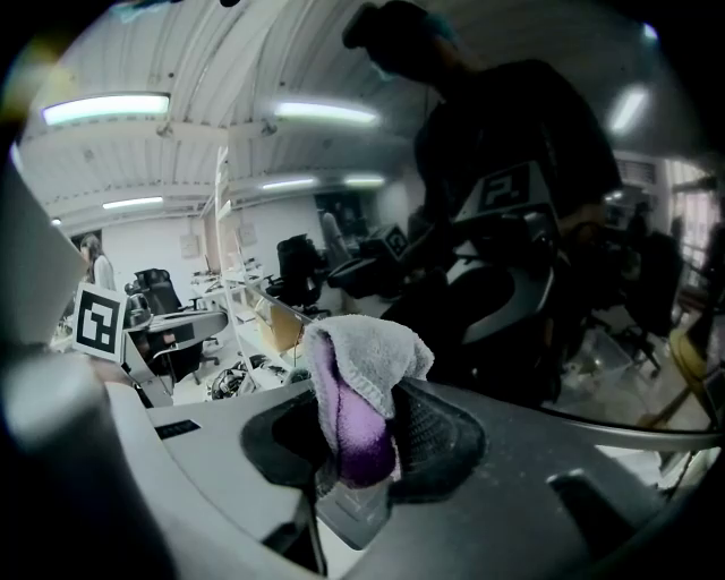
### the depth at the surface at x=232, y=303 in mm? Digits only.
1153

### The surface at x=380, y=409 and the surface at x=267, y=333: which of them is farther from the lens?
surface at x=267, y=333

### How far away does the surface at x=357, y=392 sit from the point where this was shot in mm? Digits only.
73

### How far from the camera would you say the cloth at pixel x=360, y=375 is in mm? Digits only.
75

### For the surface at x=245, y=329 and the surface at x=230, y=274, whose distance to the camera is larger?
surface at x=245, y=329

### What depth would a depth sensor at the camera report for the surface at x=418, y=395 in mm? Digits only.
70

